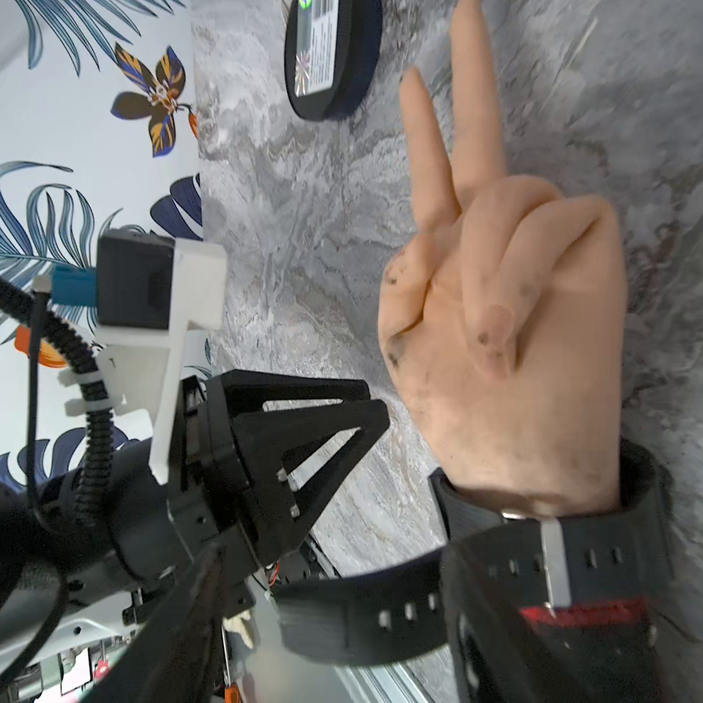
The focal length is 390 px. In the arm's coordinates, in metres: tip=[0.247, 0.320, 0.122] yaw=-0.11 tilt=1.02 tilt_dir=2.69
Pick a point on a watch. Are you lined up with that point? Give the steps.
Watch: pixel (559, 562)
Spot straight below the gripper: (500, 492)
Gap right in the image ≈ 0.021 m
Gap up in the image ≈ -0.009 m
Image right, in the arm's axes = (cos(yaw), sin(yaw)) = (cos(-0.11), sin(-0.11)) = (0.994, -0.110)
Image up, in the arm's axes = (-sin(yaw), cos(yaw)) = (0.110, 0.994)
Move = gap right · image right + gap up · image up = 0.021 · (0.994, -0.110) + (-0.009) · (0.110, 0.994) = (0.020, -0.011) m
New position = tip + move = (0.247, 0.320) + (0.020, -0.011) = (0.267, 0.309) m
Distance to move = √(0.020² + (-0.011)²) = 0.023 m
Lined up (within 0.02 m)? 0.023 ≥ 0.02, so no
